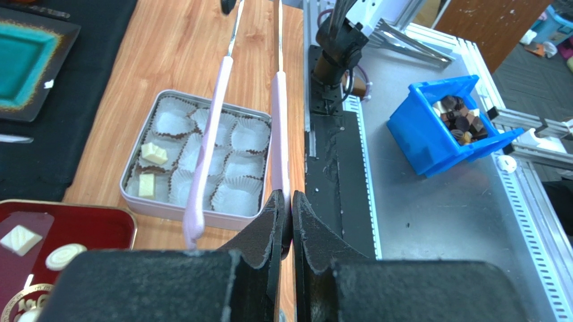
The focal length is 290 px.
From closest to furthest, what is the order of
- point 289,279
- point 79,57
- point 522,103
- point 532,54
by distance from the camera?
point 289,279 → point 79,57 → point 522,103 → point 532,54

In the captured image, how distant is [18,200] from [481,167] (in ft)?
2.66

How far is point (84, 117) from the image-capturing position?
1.407ft

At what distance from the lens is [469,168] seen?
0.63 m

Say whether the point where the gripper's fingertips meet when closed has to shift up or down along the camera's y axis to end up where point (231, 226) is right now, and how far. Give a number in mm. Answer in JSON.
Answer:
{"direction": "down", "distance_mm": 70}

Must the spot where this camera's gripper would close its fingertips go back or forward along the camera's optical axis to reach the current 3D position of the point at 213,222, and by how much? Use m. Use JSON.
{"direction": "forward", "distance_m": 0.247}

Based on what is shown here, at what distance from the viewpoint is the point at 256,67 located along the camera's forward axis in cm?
59.8

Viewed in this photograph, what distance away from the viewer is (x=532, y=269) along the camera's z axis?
21.56 inches

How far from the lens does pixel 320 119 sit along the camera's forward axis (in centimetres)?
57.4

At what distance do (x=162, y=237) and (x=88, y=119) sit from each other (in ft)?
0.70

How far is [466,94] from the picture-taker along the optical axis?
65.0 centimetres

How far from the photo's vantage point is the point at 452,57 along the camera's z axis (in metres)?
0.80

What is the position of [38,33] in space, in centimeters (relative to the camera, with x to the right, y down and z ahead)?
(-40.8, -21.2, 46.7)

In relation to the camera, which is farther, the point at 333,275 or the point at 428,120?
the point at 428,120

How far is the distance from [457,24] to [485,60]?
47.7 cm

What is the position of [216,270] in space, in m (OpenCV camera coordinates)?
(-0.008, 0.012, 0.032)

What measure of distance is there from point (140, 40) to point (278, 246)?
0.60m

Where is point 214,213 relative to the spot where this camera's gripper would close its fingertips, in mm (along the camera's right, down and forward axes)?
(-97, 44, 221)

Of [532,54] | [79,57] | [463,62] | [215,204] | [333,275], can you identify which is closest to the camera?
[333,275]

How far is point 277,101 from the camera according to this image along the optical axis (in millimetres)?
161

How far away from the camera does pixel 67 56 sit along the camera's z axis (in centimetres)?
45.9

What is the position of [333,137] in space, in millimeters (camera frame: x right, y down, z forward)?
(82, -51, 560)

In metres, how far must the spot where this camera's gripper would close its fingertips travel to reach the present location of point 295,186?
0.34

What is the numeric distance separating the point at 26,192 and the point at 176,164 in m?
0.18

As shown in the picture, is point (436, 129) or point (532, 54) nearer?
point (436, 129)

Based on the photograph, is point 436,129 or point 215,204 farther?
point 436,129

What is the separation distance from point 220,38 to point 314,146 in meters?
0.31
